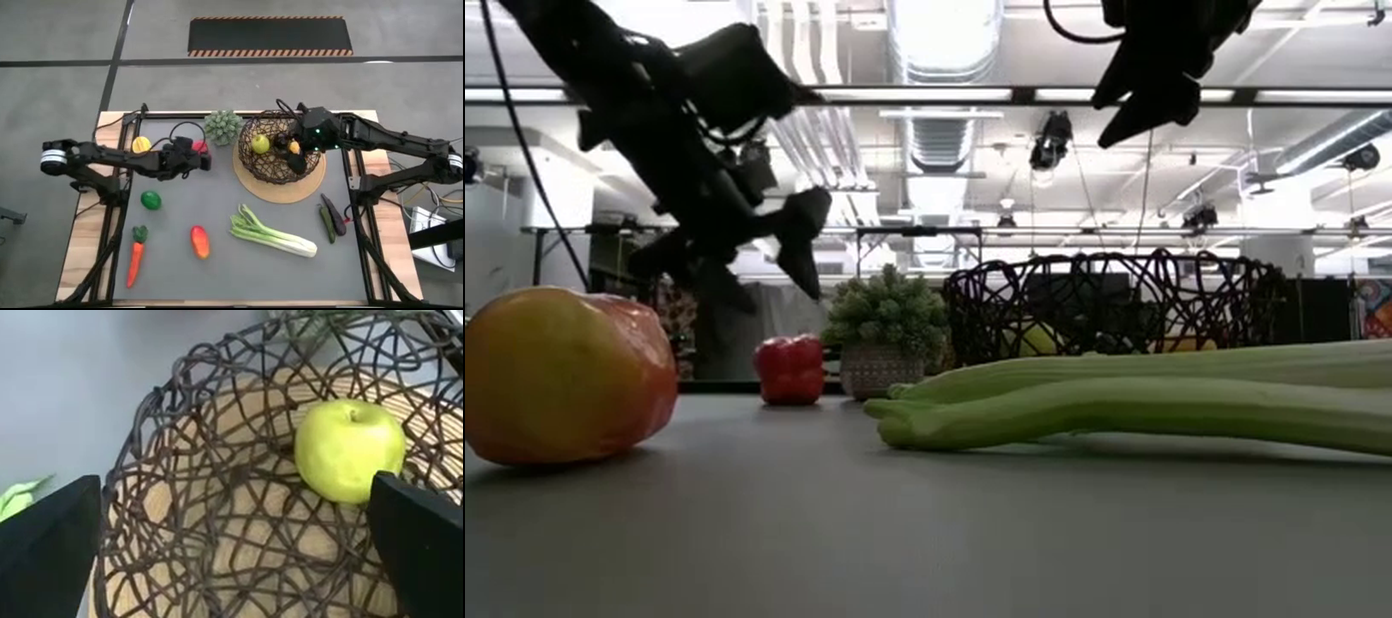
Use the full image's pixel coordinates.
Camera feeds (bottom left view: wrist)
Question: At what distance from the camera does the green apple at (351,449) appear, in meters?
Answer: 0.278 meters.

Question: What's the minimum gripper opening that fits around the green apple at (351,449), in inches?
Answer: 2.9 inches.

